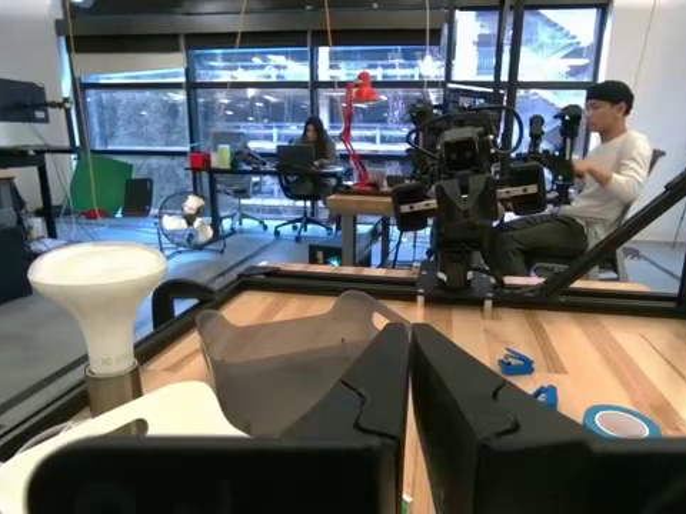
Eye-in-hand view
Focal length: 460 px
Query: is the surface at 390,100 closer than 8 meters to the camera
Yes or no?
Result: yes
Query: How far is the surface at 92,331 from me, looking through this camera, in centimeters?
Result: Maybe 35.6 centimeters.
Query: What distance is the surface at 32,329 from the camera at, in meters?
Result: About 2.816 meters.
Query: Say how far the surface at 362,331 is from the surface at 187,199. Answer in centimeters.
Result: Somewhere around 422.2 centimeters.
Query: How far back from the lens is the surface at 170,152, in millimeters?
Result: 5178 millimeters, roughly.
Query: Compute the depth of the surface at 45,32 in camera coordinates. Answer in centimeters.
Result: About 468.4 centimeters.
